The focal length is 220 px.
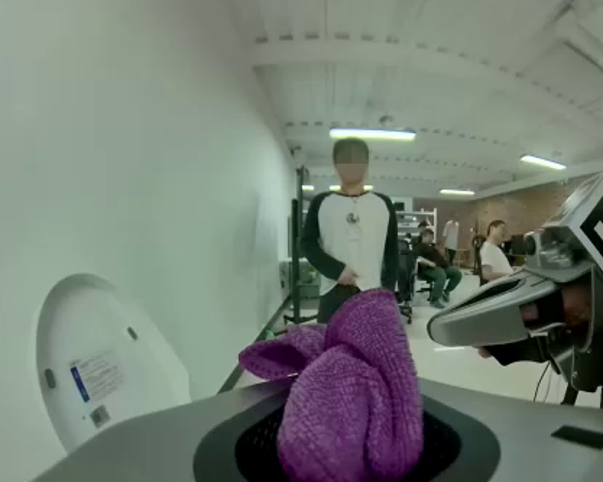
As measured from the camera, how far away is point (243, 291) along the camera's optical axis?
75.88 inches

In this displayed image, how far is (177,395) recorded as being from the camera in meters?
0.561

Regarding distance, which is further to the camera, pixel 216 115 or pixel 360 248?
pixel 216 115

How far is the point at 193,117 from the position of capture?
1150 mm

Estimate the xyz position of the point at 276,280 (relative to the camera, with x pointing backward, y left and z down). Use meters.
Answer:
(-3.159, 0.364, 0.561)

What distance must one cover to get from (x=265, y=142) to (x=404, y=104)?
2085 mm

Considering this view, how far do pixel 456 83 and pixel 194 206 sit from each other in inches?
126.45

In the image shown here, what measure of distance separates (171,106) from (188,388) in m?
1.192

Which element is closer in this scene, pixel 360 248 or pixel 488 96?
pixel 360 248

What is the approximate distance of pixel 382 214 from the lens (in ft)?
3.431

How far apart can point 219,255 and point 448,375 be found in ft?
6.348

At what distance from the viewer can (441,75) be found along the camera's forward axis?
200.5cm

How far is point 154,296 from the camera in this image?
2.858 ft

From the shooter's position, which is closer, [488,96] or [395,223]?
[395,223]

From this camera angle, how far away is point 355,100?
283.7 centimetres

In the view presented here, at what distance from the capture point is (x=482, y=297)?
0.449ft

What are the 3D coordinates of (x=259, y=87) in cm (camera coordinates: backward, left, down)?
(-230.8, 53.5, -175.6)
